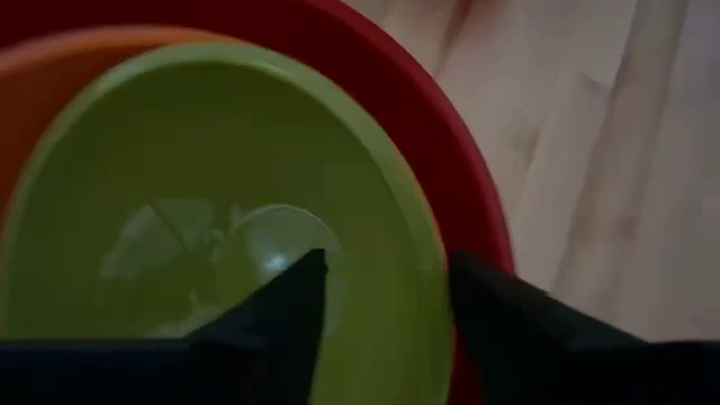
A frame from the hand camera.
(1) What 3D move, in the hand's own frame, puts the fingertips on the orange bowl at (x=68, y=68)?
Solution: Move the gripper 4.8 inches left, 2.3 inches up and 2.0 inches forward.
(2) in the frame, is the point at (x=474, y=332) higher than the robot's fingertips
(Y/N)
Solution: N.
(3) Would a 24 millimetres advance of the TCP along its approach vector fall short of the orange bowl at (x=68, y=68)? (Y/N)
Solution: Y.
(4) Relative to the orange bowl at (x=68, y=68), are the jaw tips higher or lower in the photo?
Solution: The jaw tips are lower in the photo.
